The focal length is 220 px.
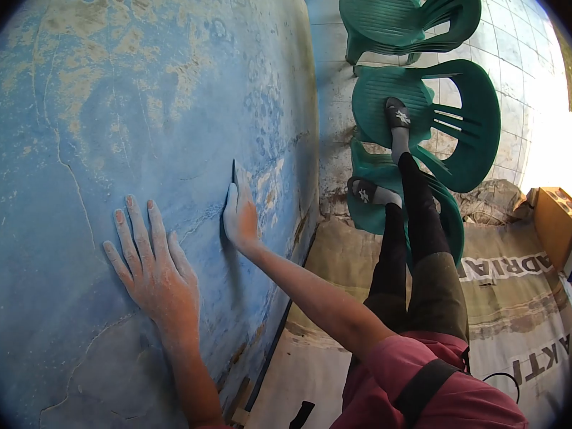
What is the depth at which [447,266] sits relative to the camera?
400 millimetres

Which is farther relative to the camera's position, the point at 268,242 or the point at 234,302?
the point at 268,242

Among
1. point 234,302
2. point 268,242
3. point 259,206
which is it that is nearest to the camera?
point 234,302

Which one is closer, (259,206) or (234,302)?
(234,302)

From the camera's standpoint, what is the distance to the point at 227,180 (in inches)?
17.13

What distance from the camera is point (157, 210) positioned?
0.245 m

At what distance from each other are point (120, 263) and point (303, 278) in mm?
268

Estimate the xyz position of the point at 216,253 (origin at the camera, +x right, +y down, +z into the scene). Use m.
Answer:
(-0.141, 0.079, 0.424)

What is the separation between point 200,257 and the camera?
37.3 centimetres

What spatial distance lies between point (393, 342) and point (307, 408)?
24.2 centimetres

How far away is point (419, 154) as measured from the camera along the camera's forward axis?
2.561 ft

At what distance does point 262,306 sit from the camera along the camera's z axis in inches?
27.84

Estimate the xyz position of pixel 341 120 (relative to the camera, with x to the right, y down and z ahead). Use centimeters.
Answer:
(39.8, -66.9, 143.2)

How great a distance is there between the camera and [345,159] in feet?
5.116

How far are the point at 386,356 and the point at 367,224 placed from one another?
3.160 feet

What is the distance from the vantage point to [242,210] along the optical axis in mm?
414

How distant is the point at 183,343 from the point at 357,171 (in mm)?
971

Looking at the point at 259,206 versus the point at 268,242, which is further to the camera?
the point at 268,242

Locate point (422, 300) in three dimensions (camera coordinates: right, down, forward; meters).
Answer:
(0.320, 0.197, 0.413)

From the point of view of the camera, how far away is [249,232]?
405 mm

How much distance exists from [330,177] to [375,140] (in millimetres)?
809

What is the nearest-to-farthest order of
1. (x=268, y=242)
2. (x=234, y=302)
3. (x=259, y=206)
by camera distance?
(x=234, y=302)
(x=259, y=206)
(x=268, y=242)

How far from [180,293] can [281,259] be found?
0.186 meters
